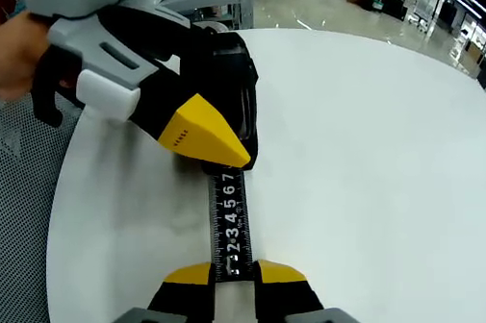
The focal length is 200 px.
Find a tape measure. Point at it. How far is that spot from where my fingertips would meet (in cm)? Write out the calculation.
Where the fingertips would meet: pixel (242, 259), depth ≈ 12.5 cm
Tape measure: pixel (232, 258), depth ≈ 11.1 cm
Ahead = object depth - fingertip depth = 11.1 - 12.5 = -1.4 cm
Right of the fingertips ≈ -0.6 cm
Down from the fingertips ≈ -0.8 cm
Total distance = √(ahead² + right² + down²) = √((-1.4)² + (-0.6)² + (-0.8)²) = 1.7 cm
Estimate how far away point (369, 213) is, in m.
0.133
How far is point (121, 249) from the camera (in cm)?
13.1
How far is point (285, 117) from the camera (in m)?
0.181
